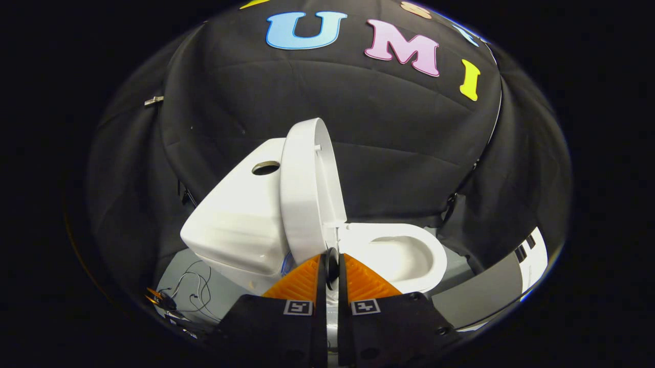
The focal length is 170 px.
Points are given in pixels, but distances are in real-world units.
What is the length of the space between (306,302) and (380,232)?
521 millimetres

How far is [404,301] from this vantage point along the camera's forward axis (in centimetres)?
6.2

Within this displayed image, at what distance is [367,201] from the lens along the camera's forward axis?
3.011 ft

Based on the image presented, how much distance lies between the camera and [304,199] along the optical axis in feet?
0.45

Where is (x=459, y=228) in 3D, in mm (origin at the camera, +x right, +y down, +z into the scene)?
(943, 322, 947)

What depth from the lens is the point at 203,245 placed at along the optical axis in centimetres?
13.8

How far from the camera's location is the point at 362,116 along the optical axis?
602mm

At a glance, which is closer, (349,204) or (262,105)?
(262,105)

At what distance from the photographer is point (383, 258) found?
2.002ft

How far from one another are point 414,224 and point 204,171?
135.5 centimetres

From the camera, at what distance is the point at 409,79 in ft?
1.60

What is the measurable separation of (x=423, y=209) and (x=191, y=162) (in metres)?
1.47

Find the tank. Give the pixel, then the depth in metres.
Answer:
(235, 214), 0.177 metres

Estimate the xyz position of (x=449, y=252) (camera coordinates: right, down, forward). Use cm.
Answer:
(87.6, 52.7, 94.6)

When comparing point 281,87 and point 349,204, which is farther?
point 349,204

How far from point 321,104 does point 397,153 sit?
0.43 metres

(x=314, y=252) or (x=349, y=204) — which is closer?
(x=314, y=252)

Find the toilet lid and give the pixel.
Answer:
(302, 189)

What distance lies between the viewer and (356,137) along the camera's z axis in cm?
66.4
